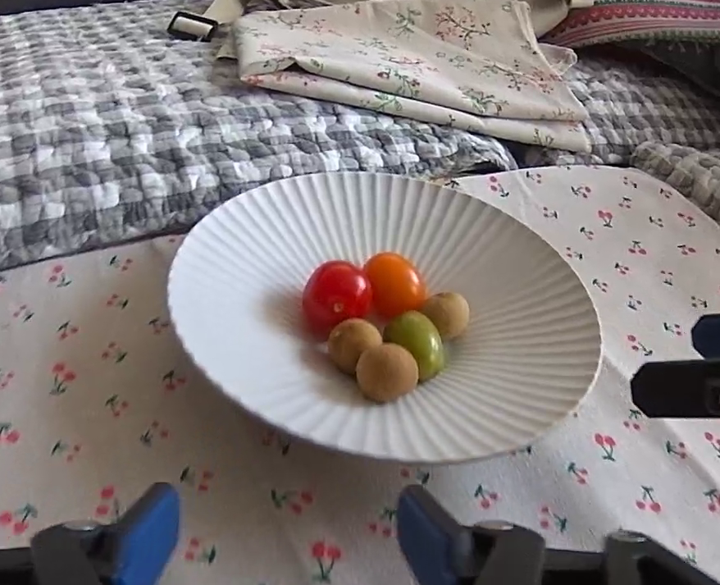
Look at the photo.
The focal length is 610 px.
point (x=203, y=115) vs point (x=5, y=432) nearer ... Point (x=5, y=432).
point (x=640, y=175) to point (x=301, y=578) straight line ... 17.0in.
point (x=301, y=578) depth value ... 8.3in.
